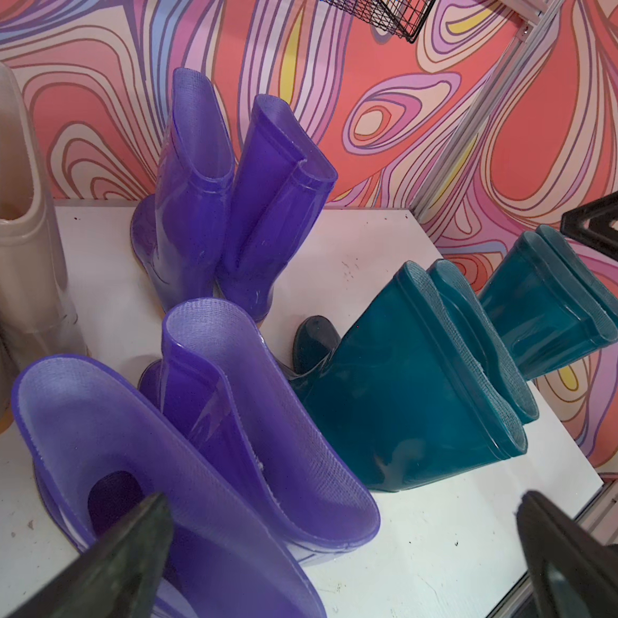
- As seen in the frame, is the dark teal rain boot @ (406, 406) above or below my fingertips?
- above
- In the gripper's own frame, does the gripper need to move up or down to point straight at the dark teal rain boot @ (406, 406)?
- down
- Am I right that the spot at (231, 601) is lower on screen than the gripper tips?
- yes
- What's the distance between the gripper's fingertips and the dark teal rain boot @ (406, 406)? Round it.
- 0.21 metres
